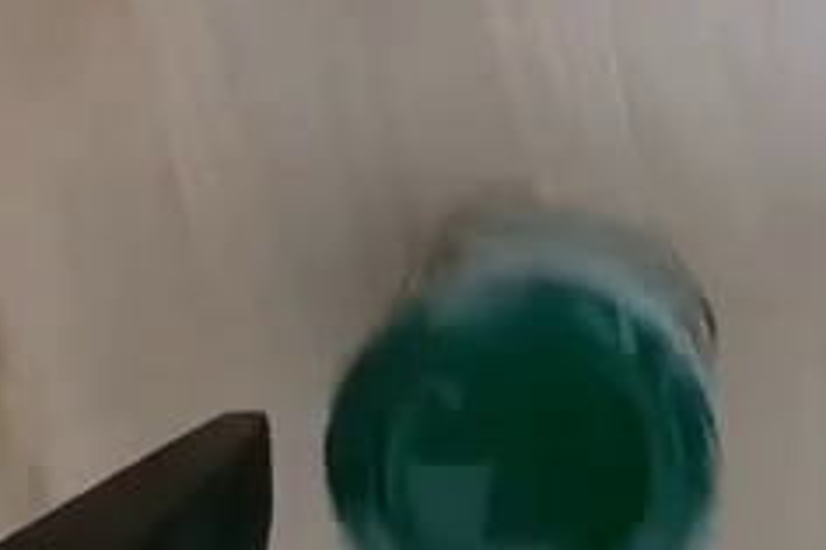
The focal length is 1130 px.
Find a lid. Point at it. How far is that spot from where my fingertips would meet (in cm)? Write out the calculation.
Where the fingertips would meet: pixel (587, 451), depth ≈ 10.9 cm
Lid: pixel (519, 457), depth ≈ 12.4 cm
Ahead = object depth - fingertip depth = 12.4 - 10.9 = 1.5 cm
Right of the fingertips ≈ -0.6 cm
Down from the fingertips ≈ 0.3 cm
Straight-line distance = √(ahead² + right² + down²) = √(1.5² + (-0.6)² + 0.3²) = 1.6 cm
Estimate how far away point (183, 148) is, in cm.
23.3
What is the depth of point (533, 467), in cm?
12.4
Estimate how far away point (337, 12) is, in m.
0.23
